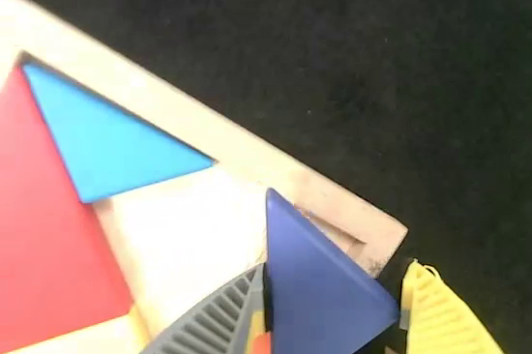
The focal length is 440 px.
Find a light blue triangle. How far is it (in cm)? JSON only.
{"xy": [106, 138], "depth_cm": 11.9}
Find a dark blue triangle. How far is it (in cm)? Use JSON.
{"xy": [318, 304], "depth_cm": 12.0}
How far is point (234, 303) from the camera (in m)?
0.111
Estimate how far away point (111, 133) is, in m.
0.119
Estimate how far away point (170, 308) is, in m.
0.139
